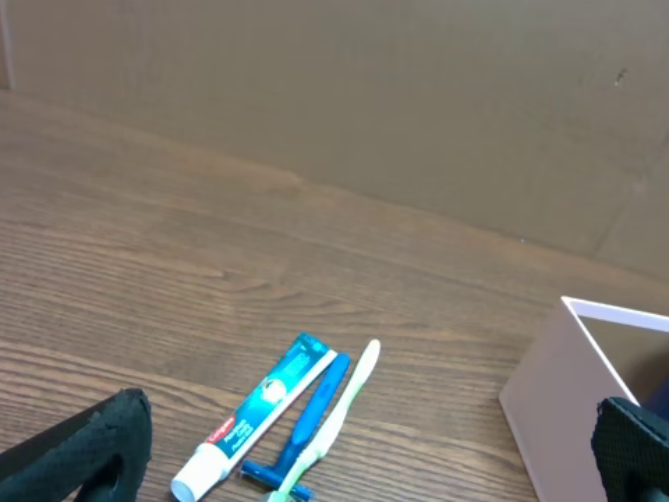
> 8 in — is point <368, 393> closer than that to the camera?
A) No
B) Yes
A)
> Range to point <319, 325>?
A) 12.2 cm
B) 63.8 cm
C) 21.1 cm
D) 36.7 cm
D)
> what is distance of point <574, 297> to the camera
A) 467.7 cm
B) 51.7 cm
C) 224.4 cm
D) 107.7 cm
B)
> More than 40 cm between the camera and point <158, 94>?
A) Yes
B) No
A)
